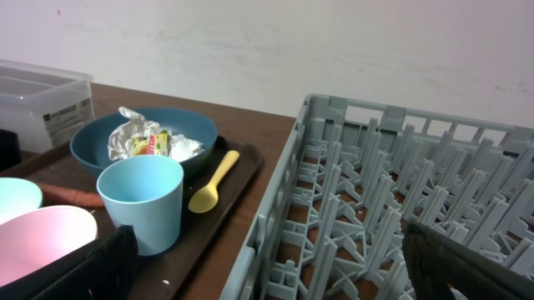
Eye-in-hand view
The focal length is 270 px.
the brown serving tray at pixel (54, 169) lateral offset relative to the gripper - Left 304 millimetres.
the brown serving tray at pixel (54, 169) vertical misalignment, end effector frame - Down 117 millimetres.
